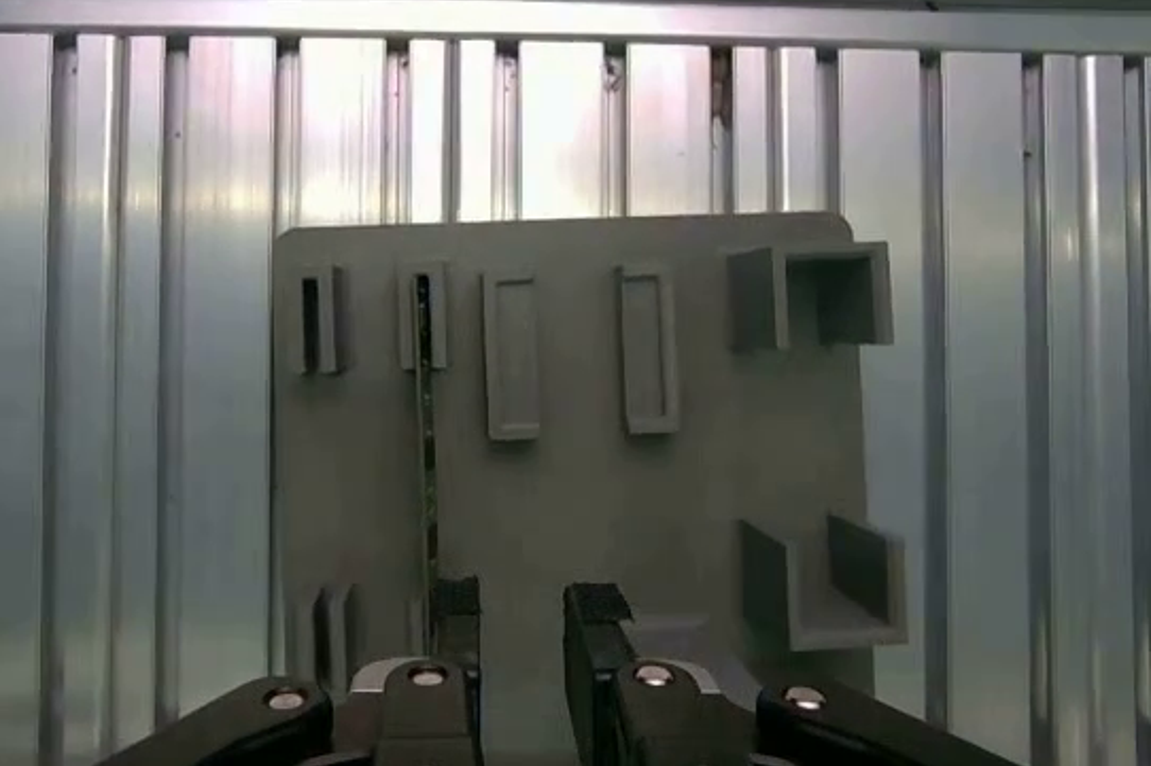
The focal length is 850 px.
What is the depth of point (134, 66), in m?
0.30
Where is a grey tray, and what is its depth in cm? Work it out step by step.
Pixel: (684, 512)
Endpoints: (276, 510), (866, 491)
Span in the image = sqrt((866 - 276)^2 + (510 - 491)^2) = 590 px
Real span ≈ 20.8 cm
Depth = focal length * real span / span in the image = 850 * 20.8 / 590 = 30.0 cm
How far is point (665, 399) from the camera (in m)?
0.28
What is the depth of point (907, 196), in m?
0.31
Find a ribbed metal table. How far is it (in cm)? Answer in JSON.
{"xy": [7, 408], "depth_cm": 29.4}
